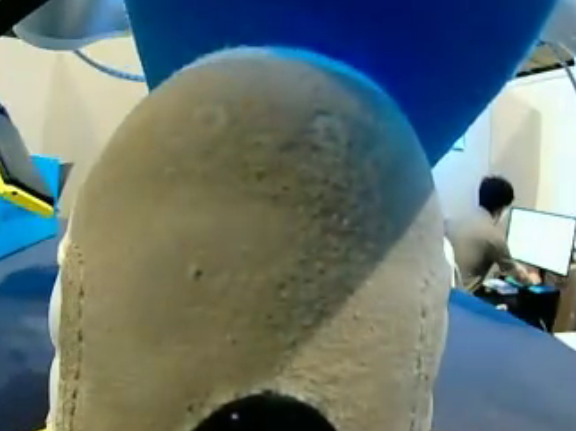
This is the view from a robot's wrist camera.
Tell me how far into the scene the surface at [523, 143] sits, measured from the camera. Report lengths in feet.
8.1
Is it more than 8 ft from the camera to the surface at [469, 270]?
nope
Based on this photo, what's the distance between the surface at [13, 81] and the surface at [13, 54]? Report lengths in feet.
0.7
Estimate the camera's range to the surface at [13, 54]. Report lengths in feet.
6.4
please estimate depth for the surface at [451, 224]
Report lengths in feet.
6.5
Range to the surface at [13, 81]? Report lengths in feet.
6.5
